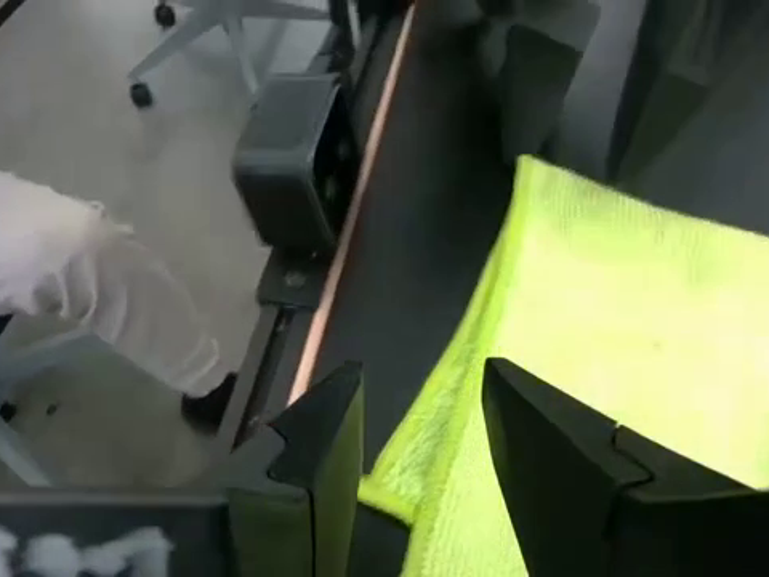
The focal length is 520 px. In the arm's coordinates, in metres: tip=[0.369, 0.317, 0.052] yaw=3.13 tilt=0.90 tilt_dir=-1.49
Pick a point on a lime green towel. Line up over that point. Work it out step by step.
Lime green towel: at (699, 326)
Where the gripper would land: (426, 445)
Gap right in the image ≈ 0.092 m
Gap up in the image ≈ 0.036 m
Image right, in the arm's axes = (cos(yaw), sin(yaw)) = (cos(3.13), sin(3.13)) = (-1.000, 0.012)
Image up, in the arm's axes = (-sin(yaw), cos(yaw)) = (-0.012, -1.000)
Move = gap right · image right + gap up · image up = 0.092 · (-1.000, 0.012) + 0.036 · (-0.012, -1.000) = (-0.092, -0.035) m
Goal = tip + move = (0.369, 0.317) + (-0.092, -0.035) = (0.277, 0.282) m
Distance to move = √((-0.092)² + (-0.035)²) = 0.098 m
Lined up before the move (within 0.02 m)? 0.098 ≥ 0.02, so no
